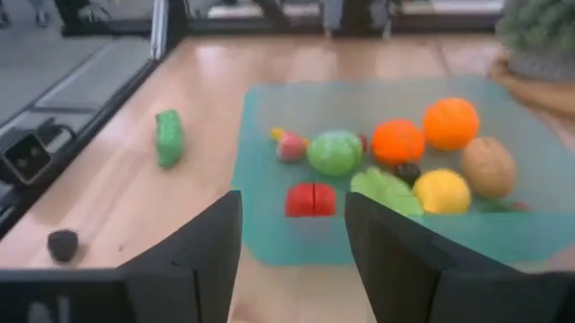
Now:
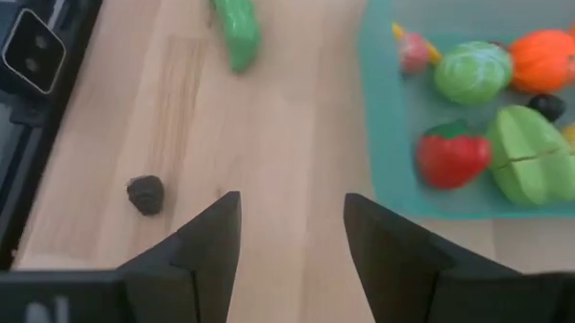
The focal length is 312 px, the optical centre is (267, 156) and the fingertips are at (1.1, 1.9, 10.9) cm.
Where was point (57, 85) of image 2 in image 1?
[37, 180]
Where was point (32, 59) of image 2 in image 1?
[23, 160]
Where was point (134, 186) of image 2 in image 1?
[53, 237]
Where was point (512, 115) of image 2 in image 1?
[364, 174]
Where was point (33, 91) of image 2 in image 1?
[17, 180]
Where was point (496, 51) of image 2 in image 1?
[347, 134]
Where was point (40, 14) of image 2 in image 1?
[43, 139]
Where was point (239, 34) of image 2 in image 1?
[165, 143]
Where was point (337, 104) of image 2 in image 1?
[232, 185]
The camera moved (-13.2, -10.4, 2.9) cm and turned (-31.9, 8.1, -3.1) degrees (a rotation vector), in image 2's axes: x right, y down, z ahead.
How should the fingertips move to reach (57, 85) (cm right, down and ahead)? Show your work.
In image 1: (37, 180)
Lens distortion: small
With the camera's turn undone = (37, 180) rotated by (31.9, -8.1, 3.1) degrees = (-79, -36)
Disparity in x = -79 − 57 = -136 px
Pixels from centre = -79 − 267 = -346 px
Depth = (focal length × move right − pixels from centre × move ahead) / disparity = (312 × (-13.2) − (-346) × 2.9) / (-136) = (-4118.4 − (-1003.4)) / (-136) = -3115 / (-136) = 22.9 cm
Right of the camera ≈ -15.7 cm
Down from the camera ≈ -5.3 cm
From the fingertips = (right, down, depth) − fingertips = (-15.7, -5.3, 22.9) − (1.1, 1.9, 10.9) = (-16.8, -7.2, 12.0) cm
Between the fingers? no
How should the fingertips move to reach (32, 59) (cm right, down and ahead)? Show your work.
In image 1: (23, 160)
Lens distortion: small
With the camera's turn undone = (23, 160) rotated by (31.9, -8.1, 3.1) degrees = (-115, -70)
Disparity in x = -115 − 32 = -147 px
Pixels from centre = -115 − 267 = -382 px
Depth = (focal length × move right − pixels from centre × move ahead) / disparity = (312 × (-13.2) − (-382) × 2.9) / (-147) = (-4118.4 − (-1107.8)) / (-147) = -3010.6 / (-147) = 20.5 cm
Right of the camera ≈ -15.7 cm
Down from the camera ≈ -6.5 cm
From the fingertips = (right, down, depth) − fingertips = (-15.7, -6.5, 20.5) − (1.1, 1.9, 10.9) = (-16.8, -8.4, 9.6) cm
Between the fingers? no
